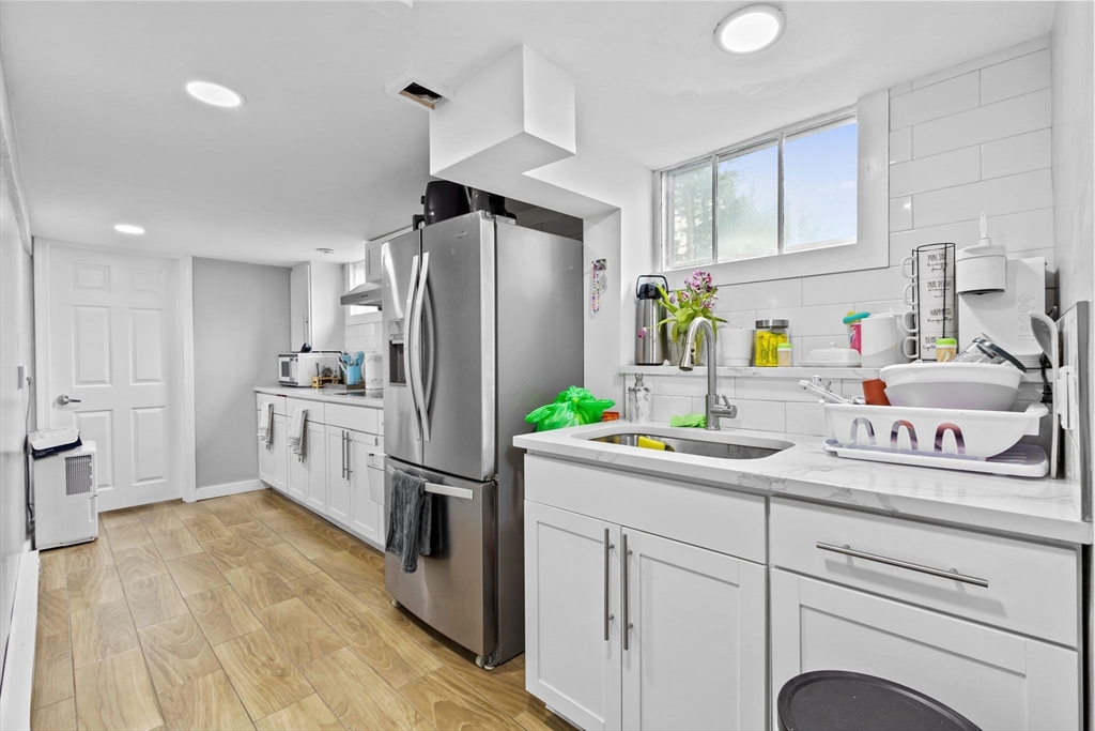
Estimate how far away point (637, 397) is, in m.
2.230
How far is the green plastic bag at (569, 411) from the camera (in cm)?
213.7
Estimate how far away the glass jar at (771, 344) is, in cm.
195.3
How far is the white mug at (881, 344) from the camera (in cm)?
160.3
